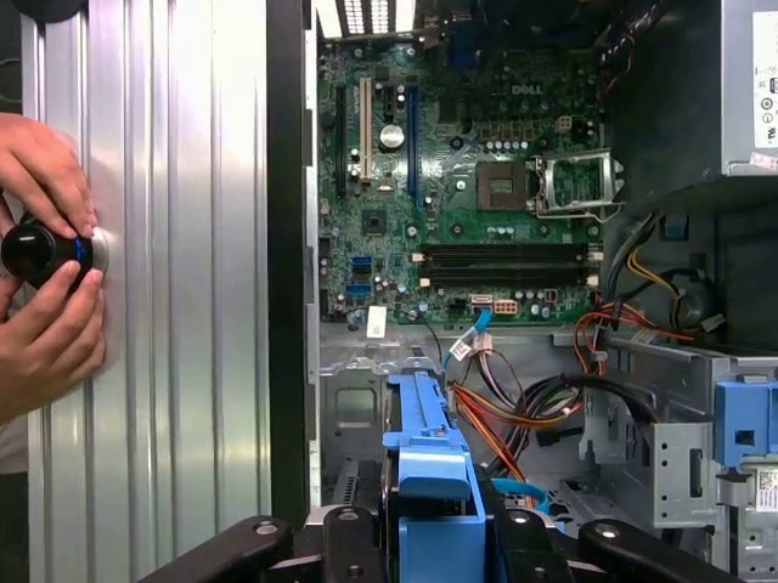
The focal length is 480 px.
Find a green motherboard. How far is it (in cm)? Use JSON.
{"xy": [433, 236], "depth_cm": 41.5}
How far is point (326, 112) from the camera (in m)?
0.41
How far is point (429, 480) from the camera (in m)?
0.12
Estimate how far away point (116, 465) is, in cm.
43.7
